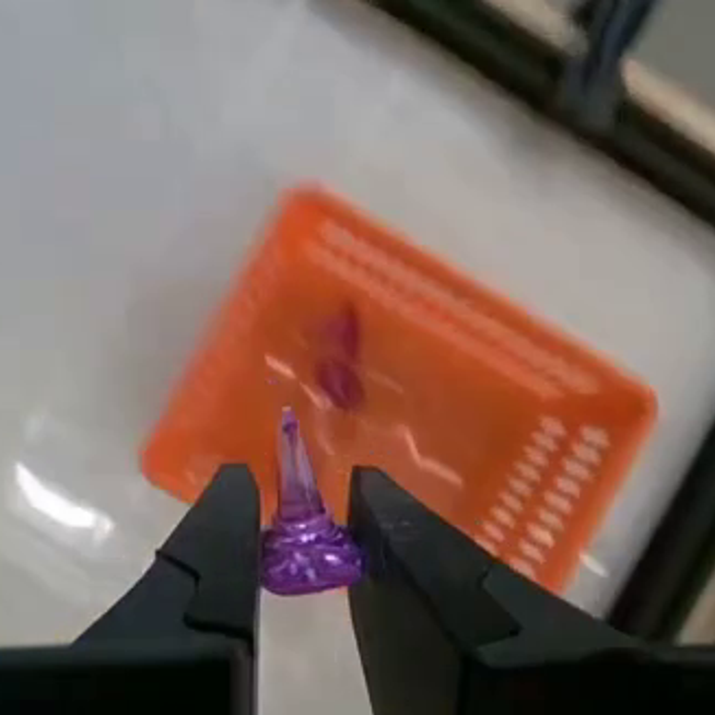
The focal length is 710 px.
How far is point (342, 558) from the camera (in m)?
0.091
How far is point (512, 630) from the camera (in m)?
0.062
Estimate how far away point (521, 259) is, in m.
0.303
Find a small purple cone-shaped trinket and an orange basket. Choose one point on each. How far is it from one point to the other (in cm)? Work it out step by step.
Small purple cone-shaped trinket: pixel (311, 558), depth ~ 8.8 cm
Orange basket: pixel (442, 392), depth ~ 29.8 cm
Gap across the image ~ 7.3 cm
Depth gap = 29.8 - 8.8 = 21.0 cm
Straight-line distance = sqrt(gap across the image**2 + depth gap**2) = sqrt(7.3**2 + 21.0**2) = 22.2 cm
